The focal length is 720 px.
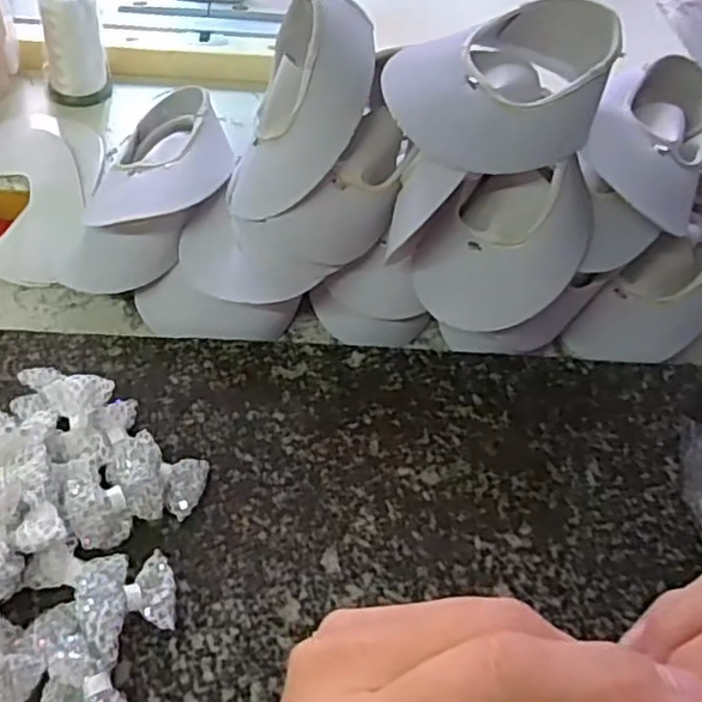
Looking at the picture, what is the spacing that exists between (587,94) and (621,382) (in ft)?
0.687

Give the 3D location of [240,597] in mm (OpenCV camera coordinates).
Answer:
(-65, 135, 426)

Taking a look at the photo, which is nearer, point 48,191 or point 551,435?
point 551,435

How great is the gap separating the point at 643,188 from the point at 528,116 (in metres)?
0.093

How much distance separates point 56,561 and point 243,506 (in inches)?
4.36

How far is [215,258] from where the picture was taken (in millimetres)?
501

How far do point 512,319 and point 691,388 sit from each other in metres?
0.155

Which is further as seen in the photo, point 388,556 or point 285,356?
point 285,356

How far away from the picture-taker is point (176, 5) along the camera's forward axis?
0.731m

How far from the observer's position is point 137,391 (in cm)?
48.3

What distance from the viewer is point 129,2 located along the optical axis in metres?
0.724

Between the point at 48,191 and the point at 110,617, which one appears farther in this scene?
the point at 48,191

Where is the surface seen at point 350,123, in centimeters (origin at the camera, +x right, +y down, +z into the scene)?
(-0.1, -14.9, 45.2)

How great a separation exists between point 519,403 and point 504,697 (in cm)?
39.3

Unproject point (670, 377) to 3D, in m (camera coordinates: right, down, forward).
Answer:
(0.227, 0.015, 0.552)

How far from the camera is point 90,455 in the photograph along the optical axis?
0.429m

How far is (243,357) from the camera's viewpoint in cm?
50.9

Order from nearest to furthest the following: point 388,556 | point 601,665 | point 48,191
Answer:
point 601,665 → point 388,556 → point 48,191

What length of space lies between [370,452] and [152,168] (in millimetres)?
253

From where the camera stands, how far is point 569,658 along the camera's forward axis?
14.5 cm

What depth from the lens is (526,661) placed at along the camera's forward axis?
14.1 centimetres

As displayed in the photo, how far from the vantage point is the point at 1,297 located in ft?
1.747

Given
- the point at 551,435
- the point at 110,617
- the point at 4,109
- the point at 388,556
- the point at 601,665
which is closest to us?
the point at 601,665
